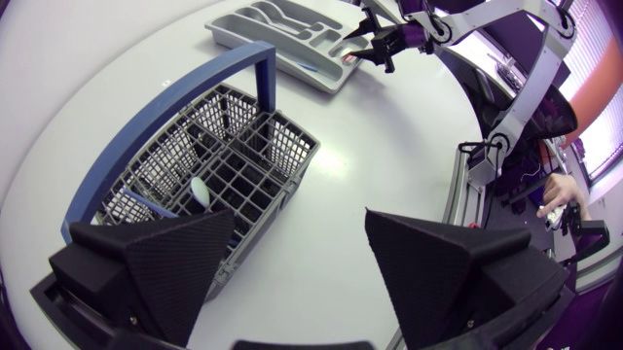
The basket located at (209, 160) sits 0.196 meters from the camera.
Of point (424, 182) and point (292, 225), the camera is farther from point (424, 182).
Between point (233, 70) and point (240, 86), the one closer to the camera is point (233, 70).
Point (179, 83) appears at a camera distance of 0.113 meters.
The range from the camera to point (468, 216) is 0.312 meters.
